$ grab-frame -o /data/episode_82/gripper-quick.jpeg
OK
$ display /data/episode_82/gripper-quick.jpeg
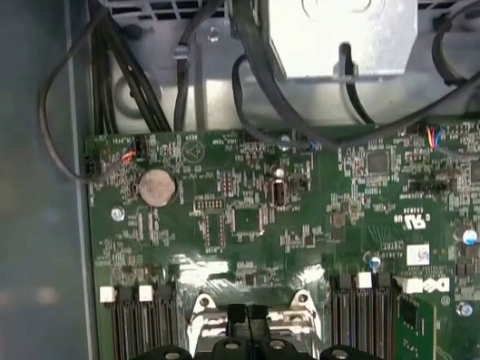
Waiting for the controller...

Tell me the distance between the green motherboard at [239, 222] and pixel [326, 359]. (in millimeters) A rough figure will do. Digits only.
103

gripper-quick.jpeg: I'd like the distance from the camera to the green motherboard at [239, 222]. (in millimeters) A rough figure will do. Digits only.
202

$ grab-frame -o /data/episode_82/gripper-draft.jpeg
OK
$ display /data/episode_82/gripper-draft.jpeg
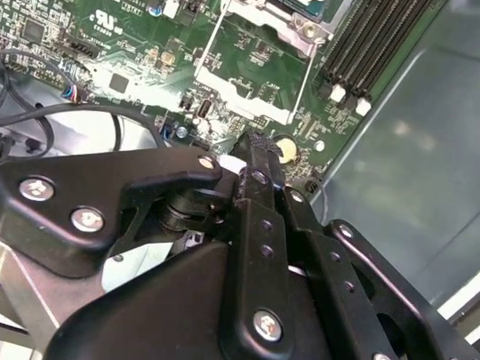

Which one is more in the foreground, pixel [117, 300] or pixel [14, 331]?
pixel [117, 300]

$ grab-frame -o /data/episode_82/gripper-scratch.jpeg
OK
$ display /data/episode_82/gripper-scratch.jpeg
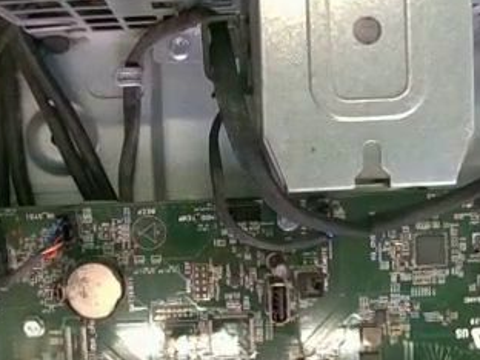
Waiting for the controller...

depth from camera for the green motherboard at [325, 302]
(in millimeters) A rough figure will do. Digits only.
227

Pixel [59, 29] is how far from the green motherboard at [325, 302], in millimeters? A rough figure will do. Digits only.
137

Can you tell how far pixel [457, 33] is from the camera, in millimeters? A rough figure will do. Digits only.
140

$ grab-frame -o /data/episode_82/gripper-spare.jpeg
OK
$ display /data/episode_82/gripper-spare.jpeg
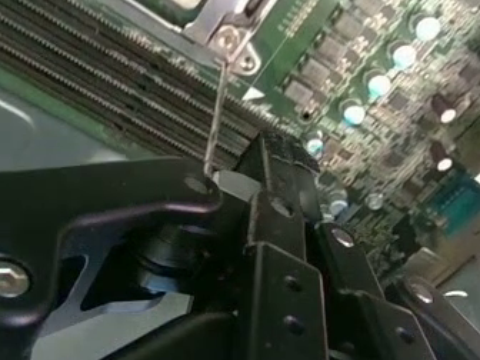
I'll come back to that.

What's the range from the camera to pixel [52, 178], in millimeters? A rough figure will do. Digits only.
90

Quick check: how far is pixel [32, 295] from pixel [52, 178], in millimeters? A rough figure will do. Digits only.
26

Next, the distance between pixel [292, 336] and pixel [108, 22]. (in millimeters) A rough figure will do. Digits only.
164

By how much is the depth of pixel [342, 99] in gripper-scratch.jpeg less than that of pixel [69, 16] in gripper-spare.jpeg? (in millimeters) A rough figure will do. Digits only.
71

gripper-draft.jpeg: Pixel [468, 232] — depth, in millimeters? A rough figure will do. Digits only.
145

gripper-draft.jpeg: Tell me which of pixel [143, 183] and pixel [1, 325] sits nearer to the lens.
pixel [143, 183]

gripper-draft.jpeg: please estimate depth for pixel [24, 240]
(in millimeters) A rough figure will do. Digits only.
64

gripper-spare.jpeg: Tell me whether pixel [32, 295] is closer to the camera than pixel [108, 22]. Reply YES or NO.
YES.

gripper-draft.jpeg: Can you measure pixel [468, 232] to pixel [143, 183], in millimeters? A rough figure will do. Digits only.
131

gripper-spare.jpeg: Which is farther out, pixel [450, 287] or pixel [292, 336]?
pixel [450, 287]

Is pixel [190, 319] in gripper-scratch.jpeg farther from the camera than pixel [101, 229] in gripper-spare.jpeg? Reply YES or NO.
YES.

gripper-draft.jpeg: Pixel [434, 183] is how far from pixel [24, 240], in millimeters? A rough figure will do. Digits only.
175

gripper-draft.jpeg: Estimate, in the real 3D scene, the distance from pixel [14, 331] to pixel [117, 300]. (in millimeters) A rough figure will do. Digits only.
219

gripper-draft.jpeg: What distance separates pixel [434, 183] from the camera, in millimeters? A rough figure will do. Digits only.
174

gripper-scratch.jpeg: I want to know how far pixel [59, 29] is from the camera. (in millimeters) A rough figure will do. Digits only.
210

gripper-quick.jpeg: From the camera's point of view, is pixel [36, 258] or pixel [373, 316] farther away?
pixel [373, 316]

